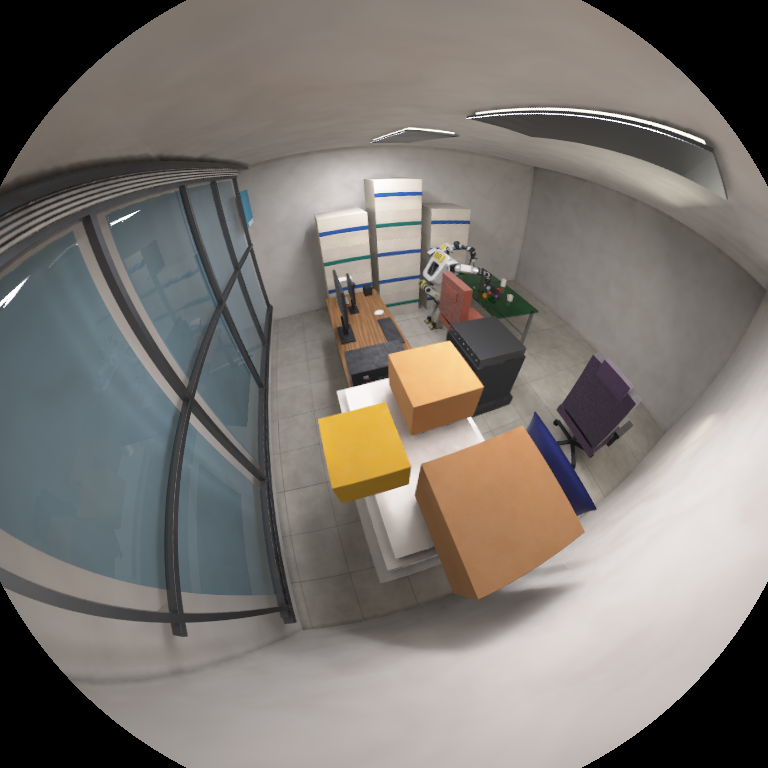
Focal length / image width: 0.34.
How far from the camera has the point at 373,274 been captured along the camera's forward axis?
4277 mm

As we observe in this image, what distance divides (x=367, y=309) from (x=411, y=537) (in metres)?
2.993

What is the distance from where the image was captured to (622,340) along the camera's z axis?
3224mm

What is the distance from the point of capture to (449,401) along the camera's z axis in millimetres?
1216

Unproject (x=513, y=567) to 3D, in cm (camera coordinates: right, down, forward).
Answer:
(39.6, 56.1, 58.8)

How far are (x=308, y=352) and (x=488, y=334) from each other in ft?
8.937

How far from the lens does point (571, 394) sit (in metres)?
2.195

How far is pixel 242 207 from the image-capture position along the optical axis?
2352mm

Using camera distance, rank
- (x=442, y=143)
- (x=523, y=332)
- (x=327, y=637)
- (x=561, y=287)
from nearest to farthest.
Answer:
(x=327, y=637), (x=442, y=143), (x=523, y=332), (x=561, y=287)

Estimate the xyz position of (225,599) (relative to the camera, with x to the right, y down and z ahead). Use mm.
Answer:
(-894, 1216, 911)

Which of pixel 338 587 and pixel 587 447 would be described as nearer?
pixel 338 587

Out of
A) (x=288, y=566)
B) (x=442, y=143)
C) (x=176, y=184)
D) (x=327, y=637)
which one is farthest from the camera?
(x=442, y=143)

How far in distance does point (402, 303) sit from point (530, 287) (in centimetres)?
341.1

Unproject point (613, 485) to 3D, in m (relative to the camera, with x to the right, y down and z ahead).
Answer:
(2.917, 1.290, 2.214)

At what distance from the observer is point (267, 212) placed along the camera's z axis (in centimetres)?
328.1

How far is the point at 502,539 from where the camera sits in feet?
2.152

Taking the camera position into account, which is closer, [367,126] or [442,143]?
[367,126]

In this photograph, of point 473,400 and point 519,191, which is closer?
point 473,400

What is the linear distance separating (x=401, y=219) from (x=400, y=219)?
16 mm

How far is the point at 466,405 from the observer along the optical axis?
1.297m

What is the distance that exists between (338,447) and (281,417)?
257.3cm

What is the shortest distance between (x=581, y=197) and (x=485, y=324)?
3.695m

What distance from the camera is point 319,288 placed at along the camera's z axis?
4620 millimetres
